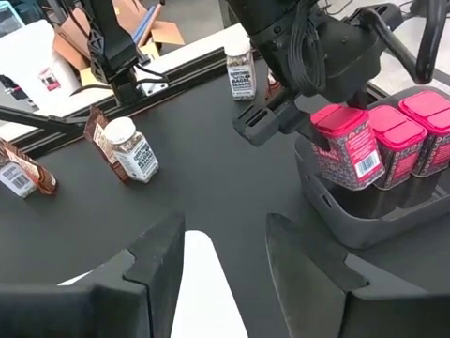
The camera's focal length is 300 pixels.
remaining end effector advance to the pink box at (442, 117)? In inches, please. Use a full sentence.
In the pointing direction, the distance still to close between the jaws and the pink box at (442, 117) is 9.5 inches.
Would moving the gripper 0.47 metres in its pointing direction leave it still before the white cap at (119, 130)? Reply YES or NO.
NO
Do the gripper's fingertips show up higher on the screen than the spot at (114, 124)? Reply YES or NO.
NO.
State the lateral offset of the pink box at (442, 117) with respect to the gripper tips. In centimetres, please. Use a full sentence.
The lateral shift required before the jaws line up with the pink box at (442, 117) is 26.3 centimetres to the right.
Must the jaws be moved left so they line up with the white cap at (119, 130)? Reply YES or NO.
YES
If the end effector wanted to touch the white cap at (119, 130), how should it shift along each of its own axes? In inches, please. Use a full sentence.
Move the gripper 5.1 inches to the left, 1.8 inches down and 13.4 inches forward.
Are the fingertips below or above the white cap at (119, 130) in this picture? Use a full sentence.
The fingertips appear below the white cap at (119, 130) in the picture.
